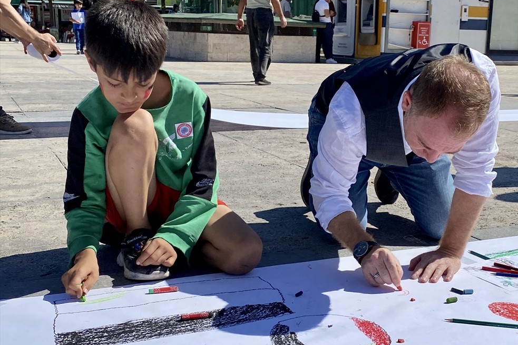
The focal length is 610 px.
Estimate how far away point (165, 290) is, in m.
2.078
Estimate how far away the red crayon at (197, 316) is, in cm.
190.0
